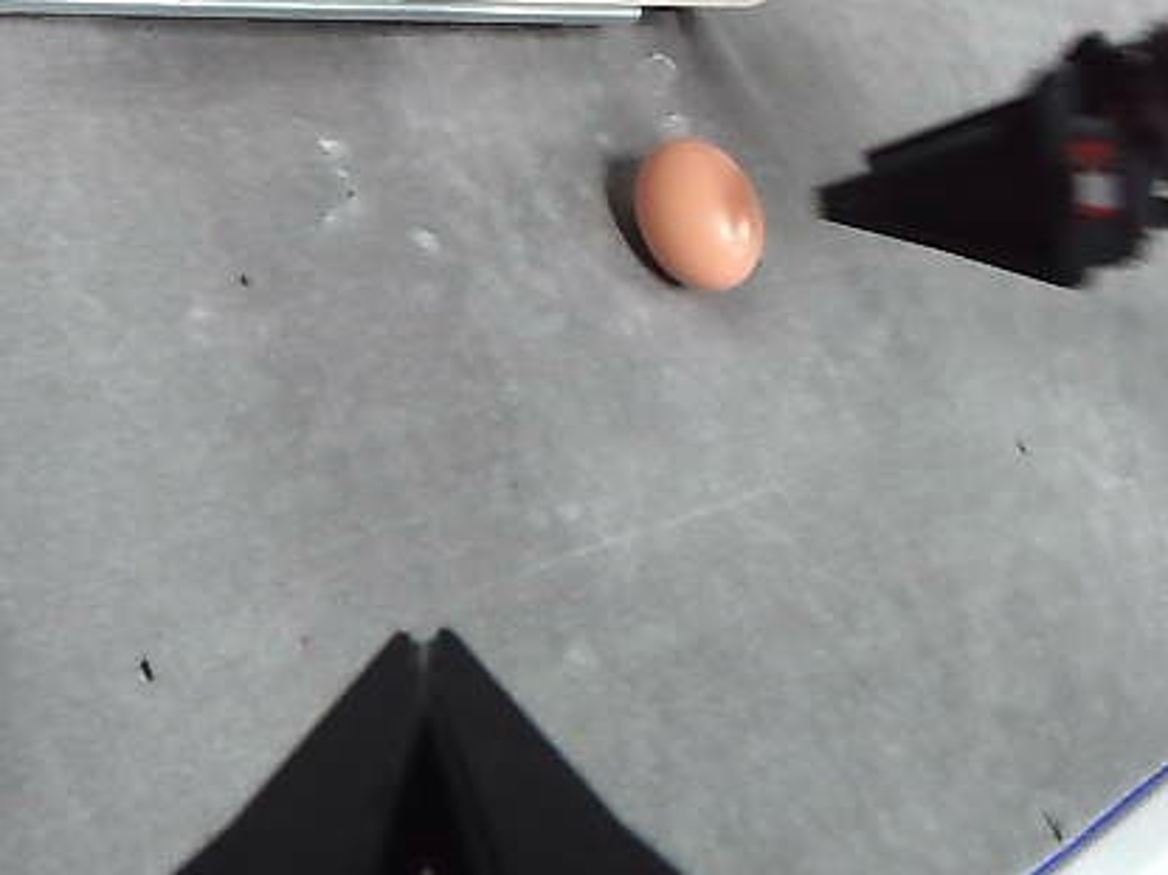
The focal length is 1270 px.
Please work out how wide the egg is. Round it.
Approximately 4 cm
